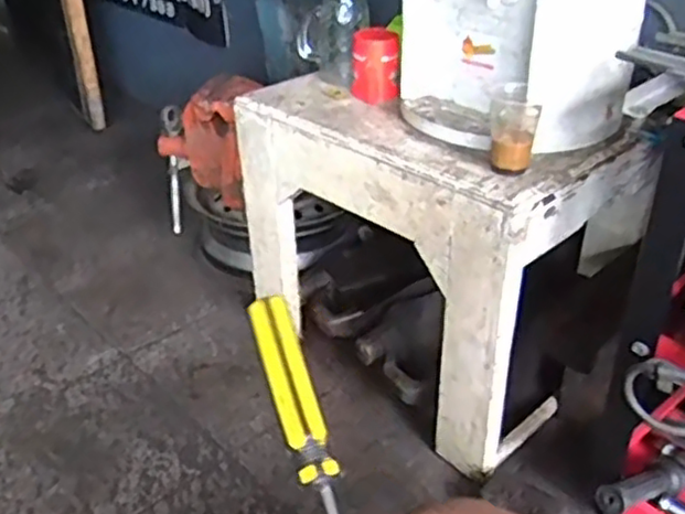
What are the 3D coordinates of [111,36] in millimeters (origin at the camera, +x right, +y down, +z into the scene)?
(-669, -638, 2128)

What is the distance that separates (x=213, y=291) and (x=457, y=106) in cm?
61.7

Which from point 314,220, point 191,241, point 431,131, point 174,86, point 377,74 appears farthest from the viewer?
point 174,86

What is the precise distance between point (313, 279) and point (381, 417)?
27.3 centimetres

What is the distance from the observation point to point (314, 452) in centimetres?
22.1

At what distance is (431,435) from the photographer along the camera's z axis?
1.05 meters

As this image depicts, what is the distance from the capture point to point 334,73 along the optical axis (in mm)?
1100

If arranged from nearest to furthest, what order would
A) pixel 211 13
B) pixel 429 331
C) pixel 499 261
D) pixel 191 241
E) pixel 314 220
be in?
pixel 499 261 < pixel 429 331 < pixel 314 220 < pixel 191 241 < pixel 211 13

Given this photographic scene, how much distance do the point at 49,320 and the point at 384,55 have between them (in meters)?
0.76

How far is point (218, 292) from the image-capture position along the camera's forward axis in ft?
4.42

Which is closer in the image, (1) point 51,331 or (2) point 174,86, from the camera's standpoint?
(1) point 51,331

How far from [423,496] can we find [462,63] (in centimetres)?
56.8

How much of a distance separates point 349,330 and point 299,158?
30.7 centimetres

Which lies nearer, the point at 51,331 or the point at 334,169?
the point at 334,169

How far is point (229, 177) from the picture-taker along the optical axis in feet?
4.42

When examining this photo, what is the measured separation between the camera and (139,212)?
1.62 m

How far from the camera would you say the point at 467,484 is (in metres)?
1.00

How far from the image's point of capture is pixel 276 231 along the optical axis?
3.741 ft

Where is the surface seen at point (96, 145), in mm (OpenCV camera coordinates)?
(-648, -295, 1933)

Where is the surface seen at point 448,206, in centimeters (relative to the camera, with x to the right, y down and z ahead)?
(12.1, -5.7, 83.9)

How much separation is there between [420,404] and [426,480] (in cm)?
12.2

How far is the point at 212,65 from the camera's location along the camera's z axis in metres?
1.82
